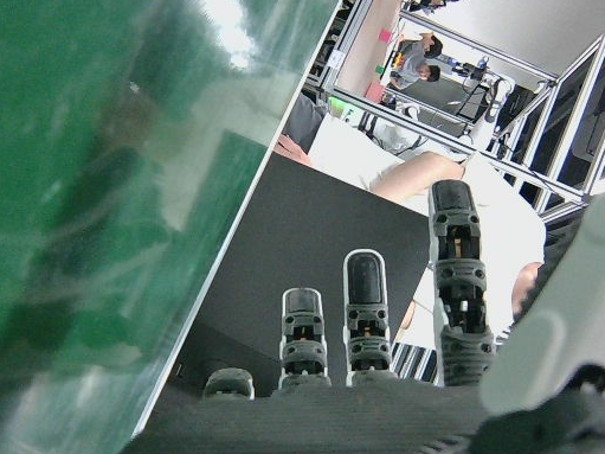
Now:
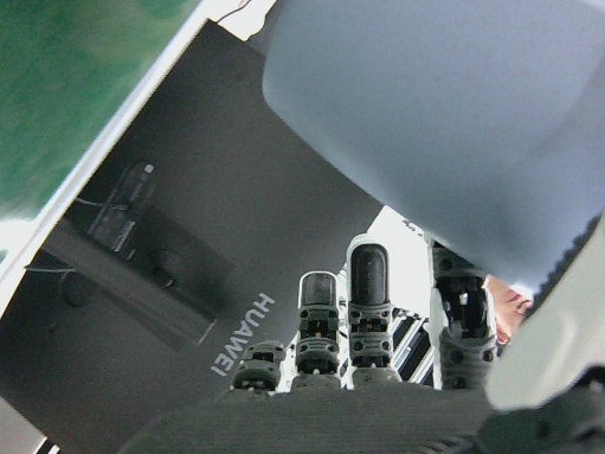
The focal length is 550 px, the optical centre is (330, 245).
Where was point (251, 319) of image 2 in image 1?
hidden
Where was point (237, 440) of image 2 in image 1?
on the gripper
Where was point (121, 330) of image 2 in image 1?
hidden
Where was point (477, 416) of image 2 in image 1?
on the gripper
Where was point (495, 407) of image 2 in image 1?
on the gripper
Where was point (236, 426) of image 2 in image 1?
on the gripper
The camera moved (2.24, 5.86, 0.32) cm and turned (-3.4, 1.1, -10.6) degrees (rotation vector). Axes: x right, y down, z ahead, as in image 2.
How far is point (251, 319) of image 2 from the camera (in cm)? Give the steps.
Same point in image 1: hidden, so can't triangulate
Depth ≈ 60.3 cm
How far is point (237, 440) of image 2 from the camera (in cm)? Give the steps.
Same point in image 1: it moves with the camera, so can't triangulate
Depth ≈ 8.2 cm
